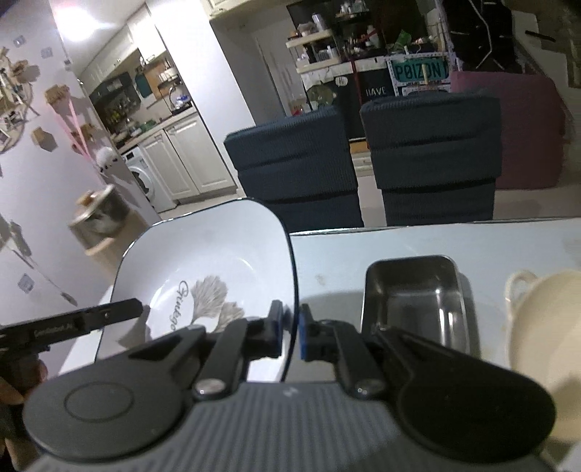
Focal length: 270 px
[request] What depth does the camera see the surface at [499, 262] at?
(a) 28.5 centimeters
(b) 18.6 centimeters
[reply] a
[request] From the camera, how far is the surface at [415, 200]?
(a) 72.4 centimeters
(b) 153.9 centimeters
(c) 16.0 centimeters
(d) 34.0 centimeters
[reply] a
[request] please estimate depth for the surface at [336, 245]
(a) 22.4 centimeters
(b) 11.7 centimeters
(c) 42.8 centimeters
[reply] c
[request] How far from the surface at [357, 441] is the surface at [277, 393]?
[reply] 2.2 centimeters.
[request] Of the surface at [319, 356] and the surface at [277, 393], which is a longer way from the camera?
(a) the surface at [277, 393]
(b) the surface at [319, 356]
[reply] b
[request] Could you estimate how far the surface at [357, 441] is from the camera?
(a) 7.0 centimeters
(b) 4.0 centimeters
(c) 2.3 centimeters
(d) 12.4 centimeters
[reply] b
